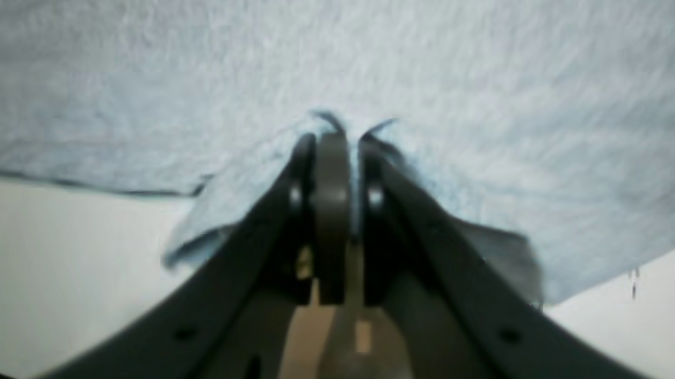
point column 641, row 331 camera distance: 6.3 in.
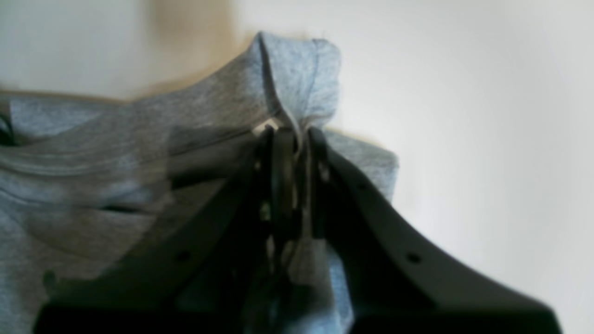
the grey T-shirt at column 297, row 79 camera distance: 4.9 in.
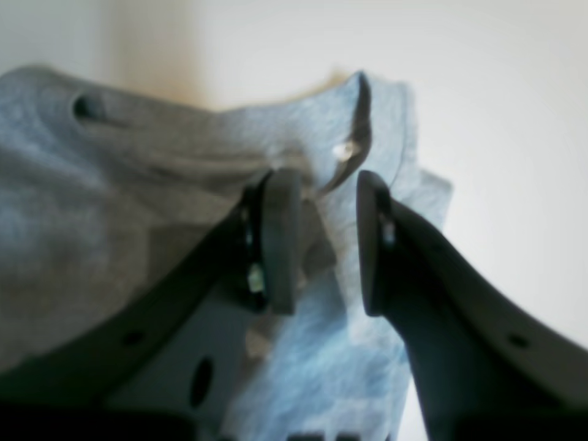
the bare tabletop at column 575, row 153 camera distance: 7.4 in.
